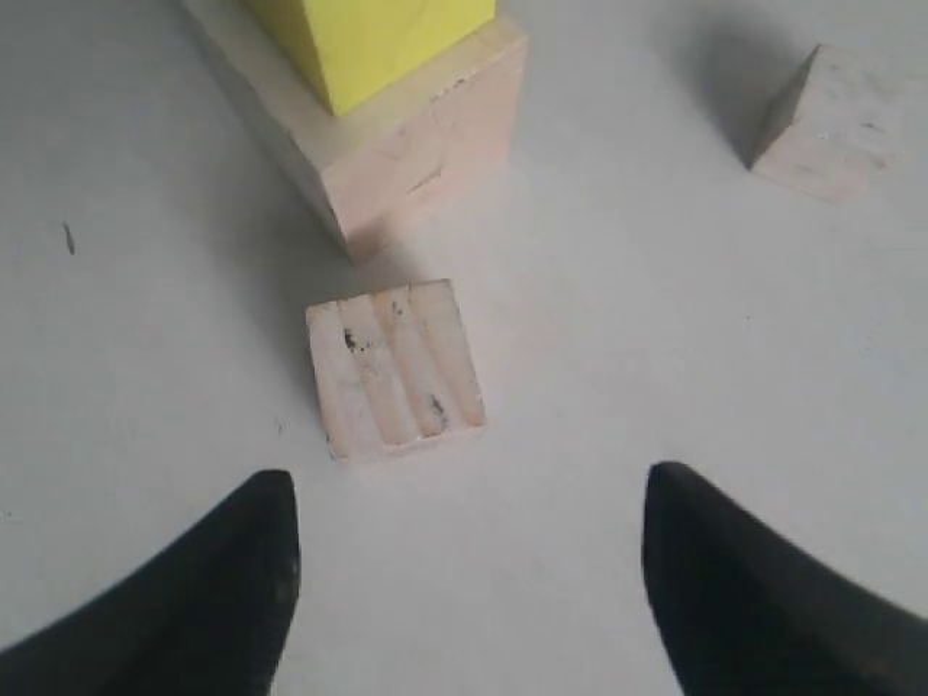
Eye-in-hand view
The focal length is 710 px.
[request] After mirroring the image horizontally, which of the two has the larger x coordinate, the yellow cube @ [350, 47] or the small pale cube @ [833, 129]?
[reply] the yellow cube
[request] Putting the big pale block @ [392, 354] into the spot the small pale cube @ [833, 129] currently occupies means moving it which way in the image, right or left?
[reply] right
